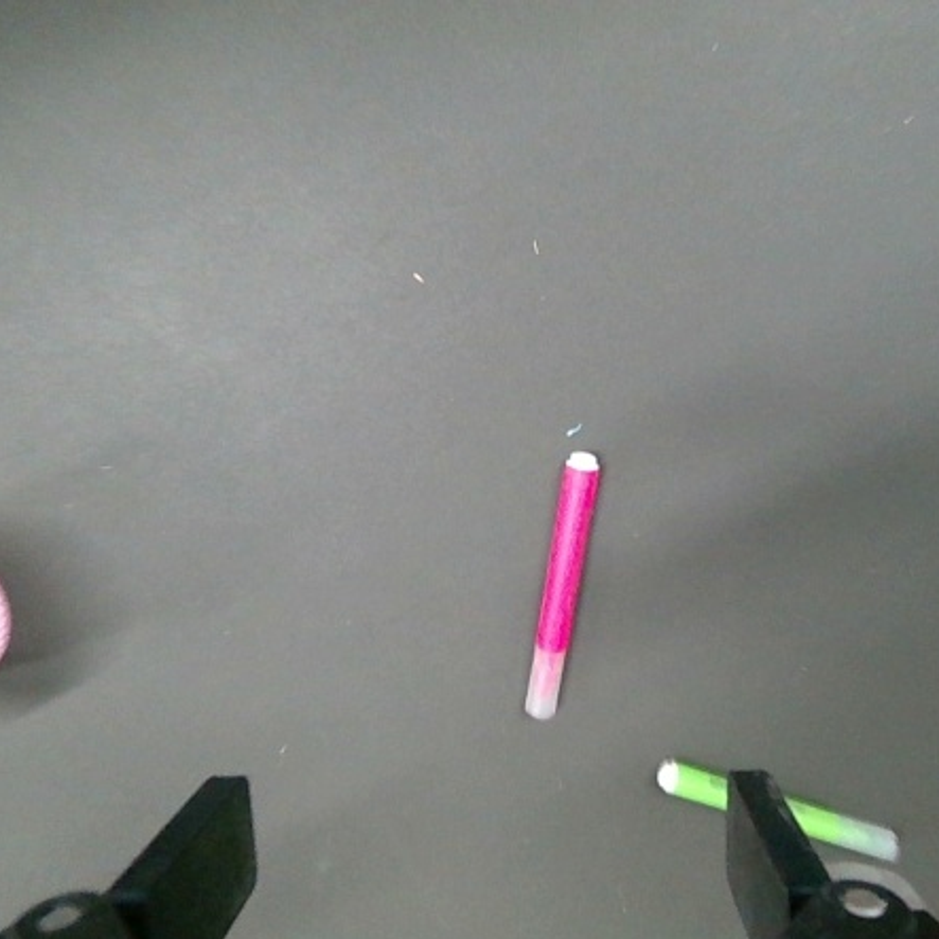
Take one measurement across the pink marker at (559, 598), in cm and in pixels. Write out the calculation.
Physical span ≈ 13.9 cm
Endpoints: (538, 718), (585, 453)
Span in pixels = √((585 − 538)² + (718 − 453)²) = 269 px
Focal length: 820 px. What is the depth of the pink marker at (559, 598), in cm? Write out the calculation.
Depth = focal length × physical span ÷ span in pixels = 820 × 13.9 ÷ 269 = 42.4 cm
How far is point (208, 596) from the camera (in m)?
0.406
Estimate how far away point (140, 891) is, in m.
0.115
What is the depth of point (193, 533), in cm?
39.9
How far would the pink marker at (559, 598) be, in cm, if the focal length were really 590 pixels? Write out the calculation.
Depth = focal length × physical span ÷ span in pixels = 590 × 13.9 ÷ 269 = 30.5 cm
